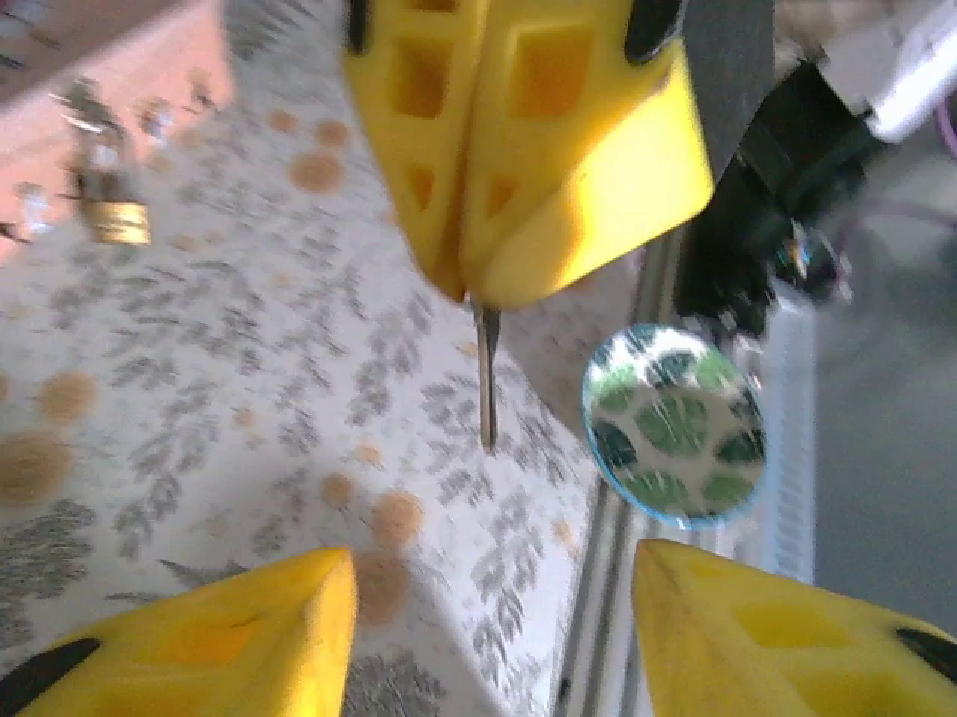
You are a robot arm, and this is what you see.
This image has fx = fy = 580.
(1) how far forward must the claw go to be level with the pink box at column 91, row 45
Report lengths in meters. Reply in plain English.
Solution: Depth-wise, along the approach, the pink box at column 91, row 45 lies in front of the fingers by 0.305 meters.
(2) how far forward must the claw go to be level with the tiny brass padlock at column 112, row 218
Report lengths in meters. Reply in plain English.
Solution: Depth-wise, along the approach, the tiny brass padlock at column 112, row 218 lies in front of the fingers by 0.290 meters.
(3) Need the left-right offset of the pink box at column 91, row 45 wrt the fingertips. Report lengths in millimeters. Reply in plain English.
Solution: Measured left/right from the fingertips, the pink box at column 91, row 45 sits 227 millimeters left.
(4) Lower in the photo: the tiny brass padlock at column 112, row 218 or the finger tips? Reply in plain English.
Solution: In the photo, the finger tips appear lower than the tiny brass padlock at column 112, row 218.
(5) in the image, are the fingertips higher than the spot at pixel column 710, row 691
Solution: Yes.
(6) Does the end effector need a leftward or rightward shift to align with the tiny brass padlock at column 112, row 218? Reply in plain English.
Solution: Relative to the gripper, the tiny brass padlock at column 112, row 218 is on the left.
